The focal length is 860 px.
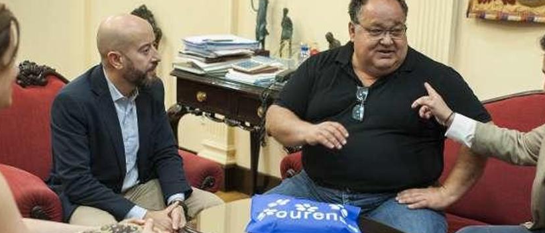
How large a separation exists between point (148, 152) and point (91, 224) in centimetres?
38

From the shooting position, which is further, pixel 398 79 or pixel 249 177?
pixel 249 177

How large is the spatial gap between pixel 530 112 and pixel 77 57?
3.38 metres

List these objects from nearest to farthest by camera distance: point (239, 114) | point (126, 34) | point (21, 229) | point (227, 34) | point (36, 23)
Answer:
point (21, 229), point (126, 34), point (239, 114), point (227, 34), point (36, 23)

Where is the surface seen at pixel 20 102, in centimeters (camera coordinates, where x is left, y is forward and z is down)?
(96, 328, -5)

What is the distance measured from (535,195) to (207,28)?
2619 mm

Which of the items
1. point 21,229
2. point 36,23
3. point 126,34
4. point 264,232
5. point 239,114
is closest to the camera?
point 21,229

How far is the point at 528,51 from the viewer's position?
328 centimetres

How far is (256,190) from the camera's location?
4.47m

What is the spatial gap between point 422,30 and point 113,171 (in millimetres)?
1521

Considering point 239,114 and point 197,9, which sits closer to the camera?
point 239,114

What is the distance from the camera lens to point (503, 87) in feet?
11.1

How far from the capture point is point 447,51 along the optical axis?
3524 millimetres

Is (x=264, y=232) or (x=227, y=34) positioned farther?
(x=227, y=34)

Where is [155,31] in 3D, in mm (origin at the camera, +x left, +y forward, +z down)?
(667, 4907, -486)

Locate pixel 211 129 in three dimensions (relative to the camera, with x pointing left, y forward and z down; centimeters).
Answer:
(34, 481, 7)

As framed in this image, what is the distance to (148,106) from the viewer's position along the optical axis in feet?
9.56

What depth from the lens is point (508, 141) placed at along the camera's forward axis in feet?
8.67

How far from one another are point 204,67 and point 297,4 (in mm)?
610

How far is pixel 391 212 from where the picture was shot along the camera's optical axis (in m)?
2.71

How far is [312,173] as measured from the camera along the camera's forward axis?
2889mm

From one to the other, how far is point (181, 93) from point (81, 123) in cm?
137

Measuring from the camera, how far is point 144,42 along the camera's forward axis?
2.75 m
